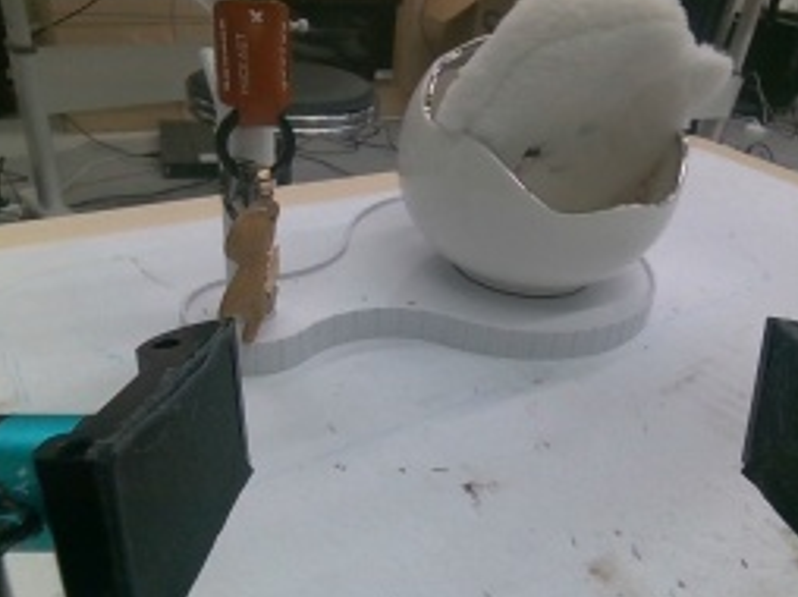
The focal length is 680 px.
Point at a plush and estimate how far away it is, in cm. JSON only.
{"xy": [576, 89], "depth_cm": 26.8}
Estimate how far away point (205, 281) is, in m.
0.333
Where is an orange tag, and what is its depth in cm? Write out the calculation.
Location: (249, 20)
Opposite edges: (218, 62), (287, 62)
Span in pixels = 287 - 218 = 69 px
Actual span ≈ 2.3 cm
Distance from the camera = focal length * actual span / span in pixels = 680 * 2.3 / 69 = 22.7 cm
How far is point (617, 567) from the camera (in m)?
0.216
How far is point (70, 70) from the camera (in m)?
1.529
